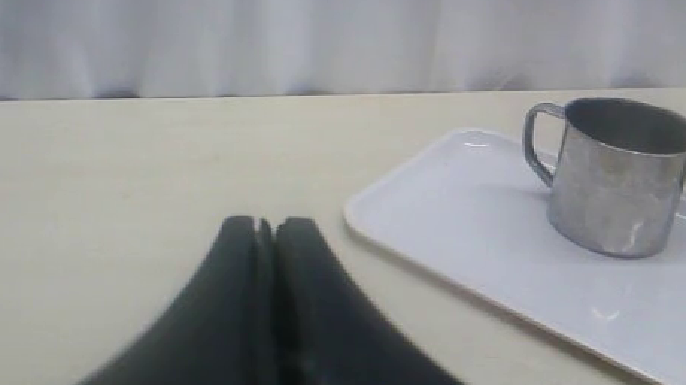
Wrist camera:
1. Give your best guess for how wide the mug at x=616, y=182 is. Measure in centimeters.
approx. 11.2 centimeters
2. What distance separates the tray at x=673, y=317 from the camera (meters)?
approx. 0.439 meters
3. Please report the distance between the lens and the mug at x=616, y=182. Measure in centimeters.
approx. 46.4 centimeters
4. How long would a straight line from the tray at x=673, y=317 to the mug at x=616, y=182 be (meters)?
approx. 0.084 meters
